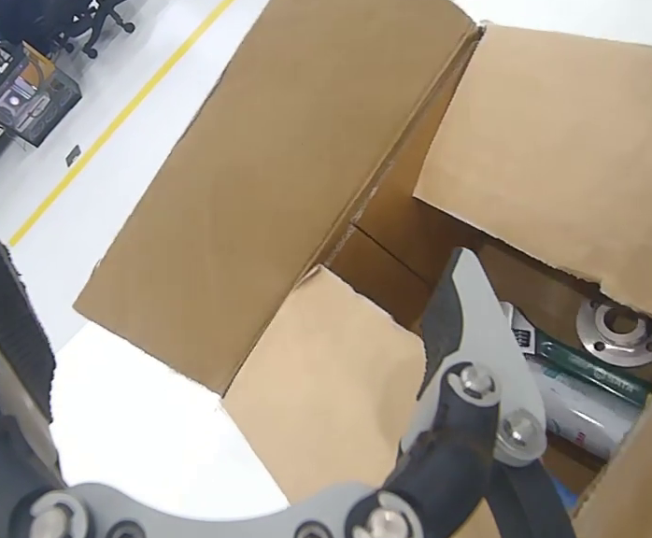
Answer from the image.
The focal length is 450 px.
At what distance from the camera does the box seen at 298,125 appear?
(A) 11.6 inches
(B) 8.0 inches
A
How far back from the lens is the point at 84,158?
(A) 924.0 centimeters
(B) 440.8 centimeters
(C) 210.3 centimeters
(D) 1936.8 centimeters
C
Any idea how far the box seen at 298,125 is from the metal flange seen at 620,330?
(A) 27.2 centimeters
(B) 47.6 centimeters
A
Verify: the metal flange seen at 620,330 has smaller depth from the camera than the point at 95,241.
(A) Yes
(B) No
A
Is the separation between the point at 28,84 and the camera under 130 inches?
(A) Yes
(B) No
A
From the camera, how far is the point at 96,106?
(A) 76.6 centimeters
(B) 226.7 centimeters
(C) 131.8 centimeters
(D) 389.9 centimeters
B
